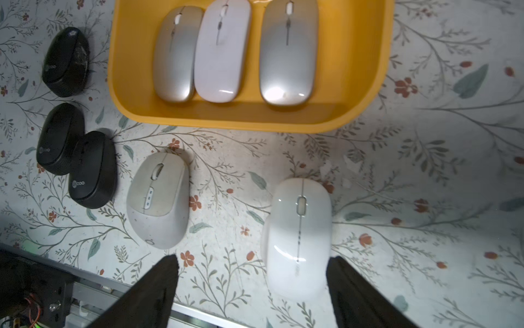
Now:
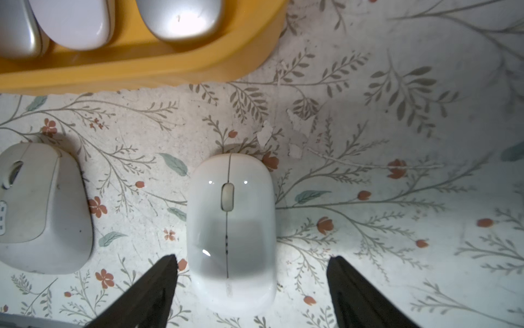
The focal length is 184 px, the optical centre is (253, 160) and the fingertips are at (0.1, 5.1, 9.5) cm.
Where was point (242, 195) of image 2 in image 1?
[311, 206]
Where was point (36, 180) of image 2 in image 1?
[171, 177]
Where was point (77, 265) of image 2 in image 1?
[172, 243]
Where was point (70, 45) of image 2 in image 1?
[208, 98]
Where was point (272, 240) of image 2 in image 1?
[329, 242]
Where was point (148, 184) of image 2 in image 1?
[235, 191]
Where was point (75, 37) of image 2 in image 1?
[213, 94]
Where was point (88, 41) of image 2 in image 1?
[221, 98]
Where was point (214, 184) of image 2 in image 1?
[292, 196]
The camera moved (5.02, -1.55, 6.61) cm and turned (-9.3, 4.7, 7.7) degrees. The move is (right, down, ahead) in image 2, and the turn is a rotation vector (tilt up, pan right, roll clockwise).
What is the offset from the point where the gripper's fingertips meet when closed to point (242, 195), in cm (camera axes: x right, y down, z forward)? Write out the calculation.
In image 1: (311, 206)
Lens distortion: small
Corrected for the turn = (311, 206) rotated by (9.3, -4.7, -7.7) degrees = (297, 168)
Disparity in x = 297 − 242 = 55 px
Pixels from centre = 297 − 253 = 44 px
Depth = (focal length × move right − pixels from centre × move ahead) / disparity = (184 × 5.02 − 44 × 6.61) / 55 = (923.68 − 290.84) / 55 = 632.84 / 55 = 11.5 cm
Right of the camera ≈ -0.7 cm
Down from the camera ≈ 2.0 cm
Offset = (right, down, depth) − fingertips = (-0.7, 2.0, 11.5) − (0.1, 5.1, 9.5) = (-0.8, -3.1, 2.0) cm
Would closing now pinch that exact spot? no
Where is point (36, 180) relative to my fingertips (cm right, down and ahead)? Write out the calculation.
In image 1: (171, 177)
Lens distortion: small
Corrected for the turn = (171, 177) rotated by (9.3, -4.7, -7.7) degrees = (154, 159)
Disparity in x = 154 − 36 = 118 px
Pixels from centre = 154 − 253 = -99 px
Depth = (focal length × move right − pixels from centre × move ahead) / disparity = (184 × 5.02 − (-99) × 6.61) / 118 = (923.68 − (-654.39)) / 118 = 1578.07 / 118 = 13.4 cm
Right of the camera = (x − centre x) × depth / focal length = (36 − 253) × 13.4 / 184 = -15.8 cm
Down from the camera = (y − centre y) × depth / focal length = (180 − 160) × 13.4 / 184 = 1.5 cm
Offset = (right, down, depth) − fingertips = (-15.8, 1.5, 13.4) − (0.1, 5.1, 9.5) = (-15.9, -3.6, 3.9) cm
Would closing now pinch that exact spot? no
